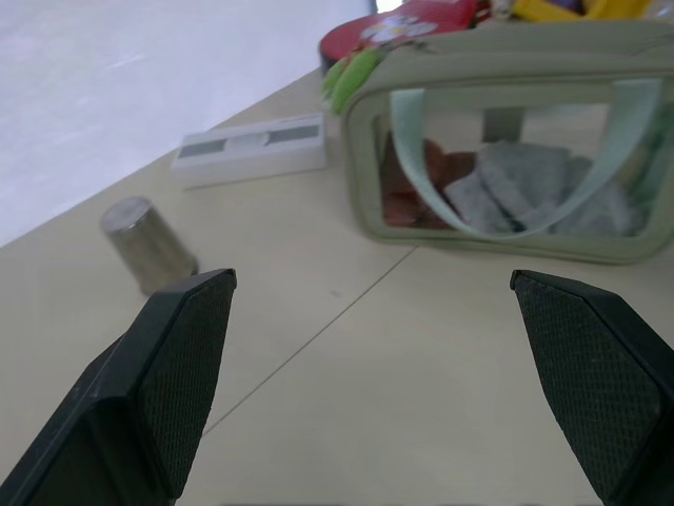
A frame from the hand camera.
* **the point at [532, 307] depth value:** 9 cm.
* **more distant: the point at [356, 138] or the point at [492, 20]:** The point at [492, 20].
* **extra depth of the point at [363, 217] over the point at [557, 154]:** 5 cm.
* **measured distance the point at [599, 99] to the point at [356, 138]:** 17 cm.
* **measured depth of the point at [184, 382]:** 7 cm.
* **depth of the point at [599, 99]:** 26 cm.
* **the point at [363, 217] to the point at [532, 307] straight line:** 30 cm.
